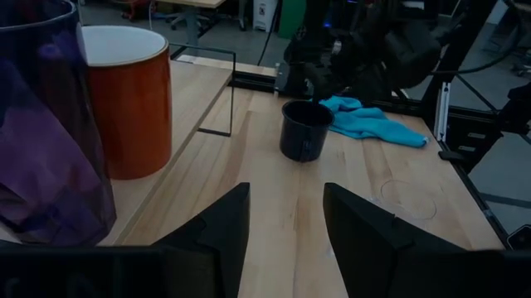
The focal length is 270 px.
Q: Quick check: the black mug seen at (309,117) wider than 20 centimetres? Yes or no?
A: no
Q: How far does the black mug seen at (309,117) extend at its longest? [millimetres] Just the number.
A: 127
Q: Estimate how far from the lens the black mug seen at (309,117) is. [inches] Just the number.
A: 22.0
